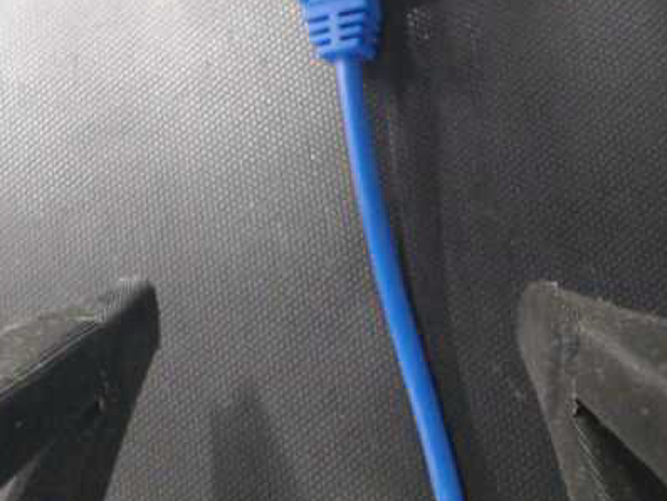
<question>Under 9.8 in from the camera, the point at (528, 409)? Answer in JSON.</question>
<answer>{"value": true}</answer>
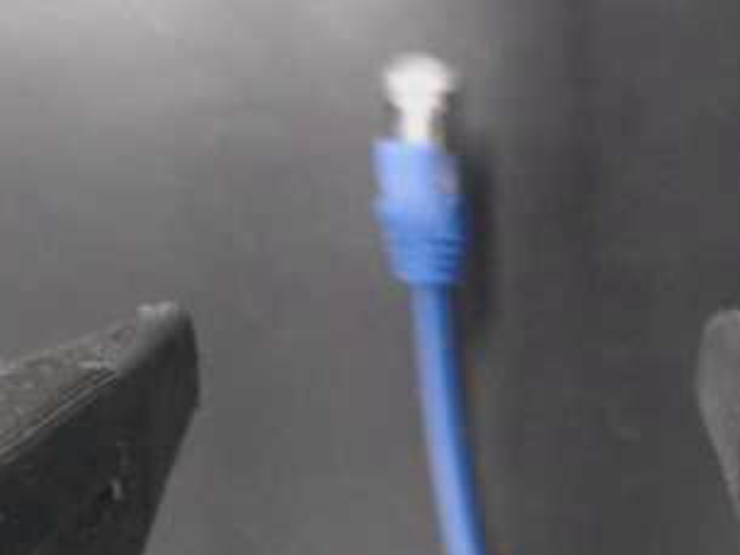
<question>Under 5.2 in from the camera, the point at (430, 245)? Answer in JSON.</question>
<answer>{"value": false}</answer>
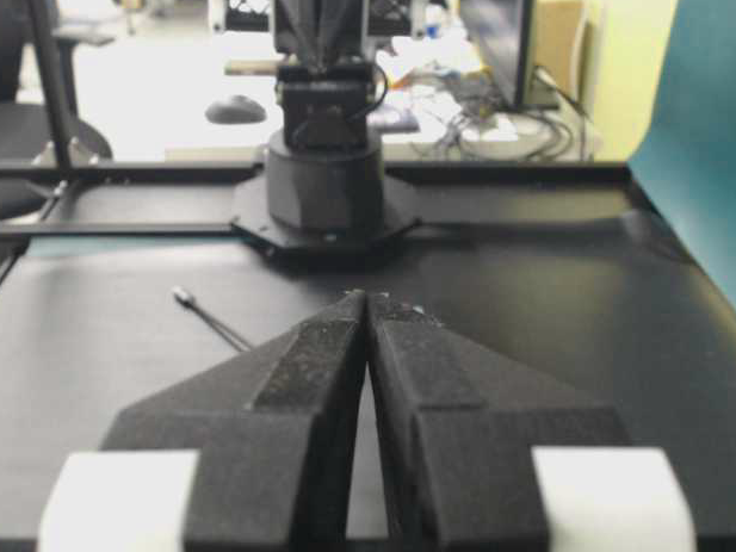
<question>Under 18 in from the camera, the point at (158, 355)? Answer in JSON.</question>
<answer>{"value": false}</answer>
